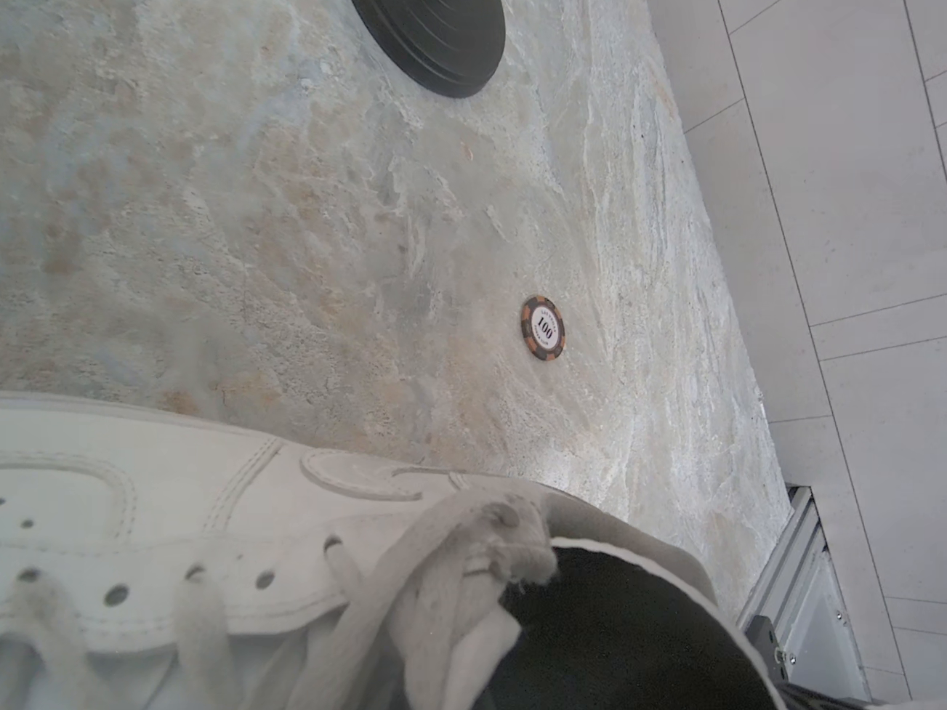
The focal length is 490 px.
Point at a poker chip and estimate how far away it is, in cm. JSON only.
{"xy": [542, 326], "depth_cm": 31.0}
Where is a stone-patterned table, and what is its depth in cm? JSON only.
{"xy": [139, 200], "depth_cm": 17.7}
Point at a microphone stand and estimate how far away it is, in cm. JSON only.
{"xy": [425, 11], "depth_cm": 26.6}
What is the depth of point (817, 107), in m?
0.462
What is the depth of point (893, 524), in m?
0.532
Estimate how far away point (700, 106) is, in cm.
52.0
